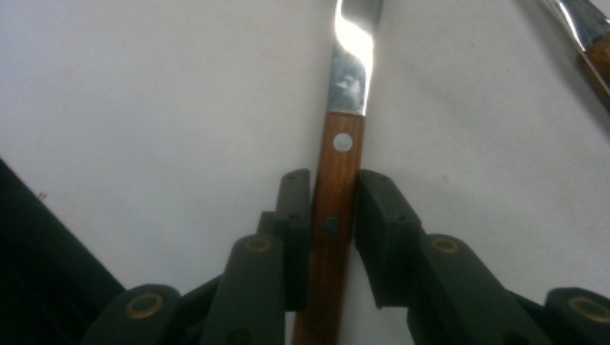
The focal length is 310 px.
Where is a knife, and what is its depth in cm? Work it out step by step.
Position in the image: (327, 240)
Opposite edges: (318, 170), (357, 175)
Apparent size = sqrt((357 - 318)**2 + (175 - 170)**2) = 39 px
True size ~ 1.2 cm
Distance from the camera = focal length * true size / apparent size = 310 * 1.2 / 39 = 9.5 cm
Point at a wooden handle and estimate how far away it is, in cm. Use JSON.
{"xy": [318, 319], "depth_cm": 9.2}
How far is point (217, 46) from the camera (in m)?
0.120
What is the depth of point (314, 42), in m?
0.117
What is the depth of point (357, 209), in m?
0.093
